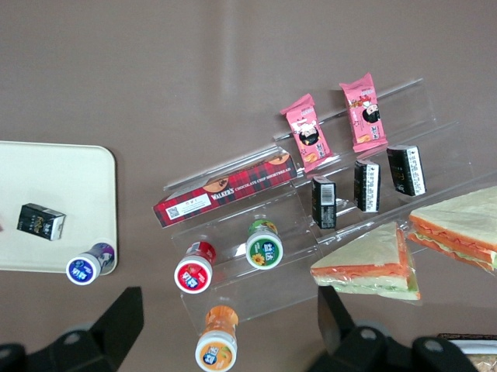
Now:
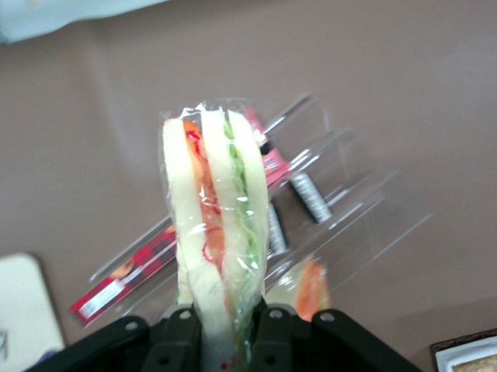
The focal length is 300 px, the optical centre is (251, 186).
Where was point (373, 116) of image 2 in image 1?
[468, 119]
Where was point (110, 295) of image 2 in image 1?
[197, 206]
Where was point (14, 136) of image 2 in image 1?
[129, 28]
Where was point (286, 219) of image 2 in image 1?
hidden
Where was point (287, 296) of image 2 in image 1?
[383, 247]
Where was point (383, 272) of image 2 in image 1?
[423, 260]
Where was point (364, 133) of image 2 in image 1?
[454, 132]
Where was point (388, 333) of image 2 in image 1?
[407, 313]
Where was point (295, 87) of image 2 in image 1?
[410, 69]
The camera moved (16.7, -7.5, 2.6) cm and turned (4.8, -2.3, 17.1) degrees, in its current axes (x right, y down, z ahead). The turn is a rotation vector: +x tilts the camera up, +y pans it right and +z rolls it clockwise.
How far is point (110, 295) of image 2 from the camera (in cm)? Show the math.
Same point in image 1: (197, 206)
Lens distortion: small
With the camera's turn undone = (197, 206) rotated by (-4.8, 2.3, -17.1) degrees = (221, 244)
Parallax in x = 221 − 110 = 111 px
Pixels from centre = 221 − 251 = -30 px
Depth = (focal length × move right − pixels from centre × move ahead) ÷ parallax = (300 × 16.7 − (-30) × 2.6) ÷ 111 = (5010 − (-78)) ÷ 111 = 5088 ÷ 111 = 45.8 cm
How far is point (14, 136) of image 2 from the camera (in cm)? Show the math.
Same point in image 1: (129, 28)
Lens distortion: small
With the camera's turn undone = (129, 28) rotated by (-4.8, 2.3, -17.1) degrees = (111, 99)
Parallax in x = 111 − 14 = 97 px
Pixels from centre = 111 − 251 = -140 px
Depth = (focal length × move right − pixels from centre × move ahead) ÷ parallax = (300 × 16.7 − (-140) × 2.6) ÷ 97 = (5010 − (-364)) ÷ 97 = 5374 ÷ 97 = 55.4 cm
